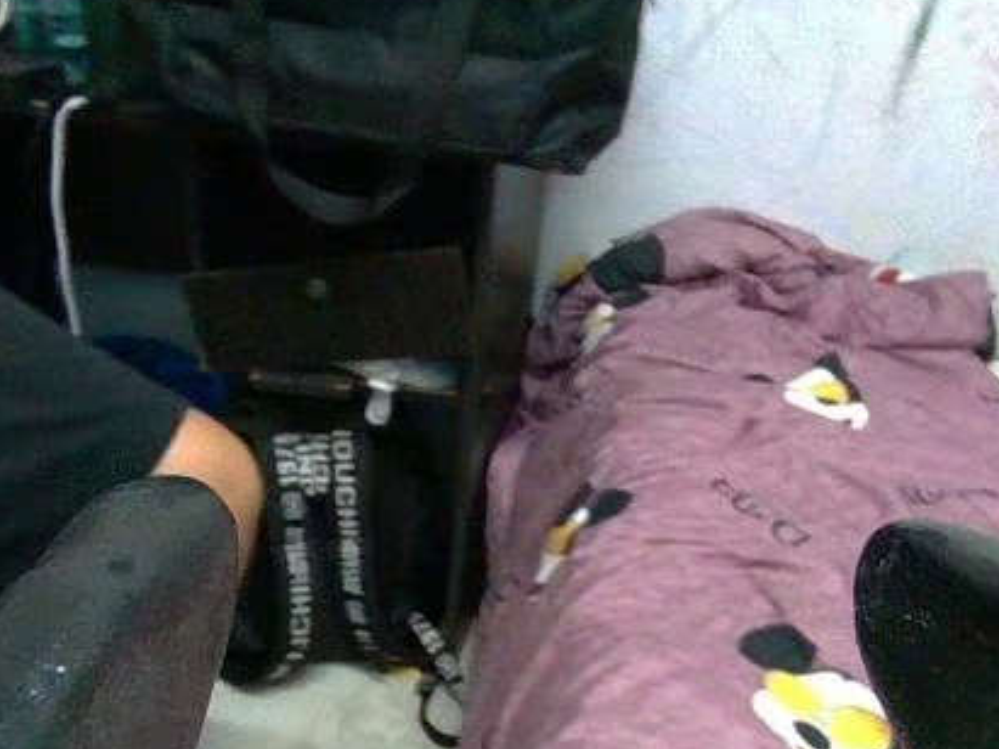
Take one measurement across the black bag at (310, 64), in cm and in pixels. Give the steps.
Physical size ≈ 43.9 cm
Endpoints: (125, 64), (633, 64)
Size in pixels = 633 - 125 = 508 px
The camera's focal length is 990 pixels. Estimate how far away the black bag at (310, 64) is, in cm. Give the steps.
Distance from the camera = focal length * physical size / size in pixels = 990 * 43.9 / 508 = 85.6 cm
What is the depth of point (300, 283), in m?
0.940
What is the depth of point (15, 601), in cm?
7.2
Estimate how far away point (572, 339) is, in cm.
116.7
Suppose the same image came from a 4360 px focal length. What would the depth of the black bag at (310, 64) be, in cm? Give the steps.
Distance from the camera = focal length * physical size / size in pixels = 4360 * 43.9 / 508 = 376.8 cm
